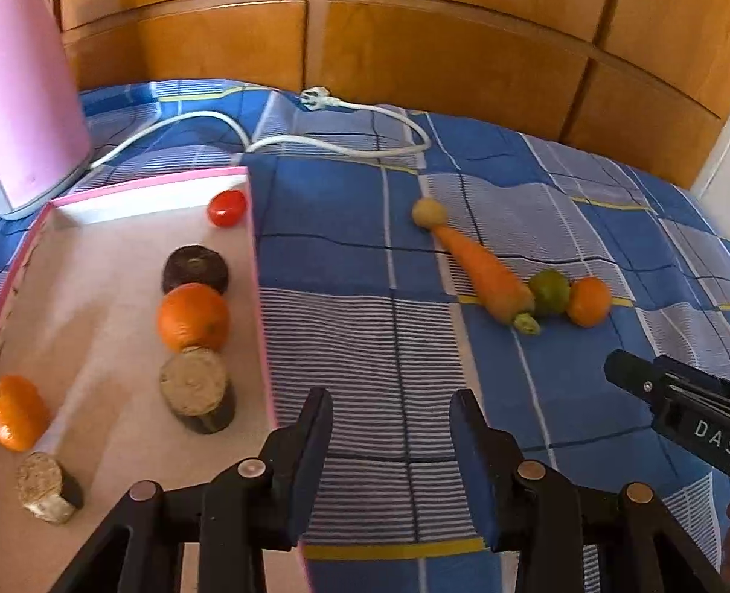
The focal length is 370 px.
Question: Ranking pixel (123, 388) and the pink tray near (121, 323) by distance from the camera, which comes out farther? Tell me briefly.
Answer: The pink tray near (121, 323) is further away.

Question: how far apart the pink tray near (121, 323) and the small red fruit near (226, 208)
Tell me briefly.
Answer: Estimated: 10.6 centimetres.

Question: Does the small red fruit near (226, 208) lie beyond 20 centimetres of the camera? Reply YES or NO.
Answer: YES

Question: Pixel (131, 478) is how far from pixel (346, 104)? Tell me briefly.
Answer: Looks like 43.3 centimetres.

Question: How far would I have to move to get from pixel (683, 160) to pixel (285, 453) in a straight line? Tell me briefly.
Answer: 80.1 centimetres or so.

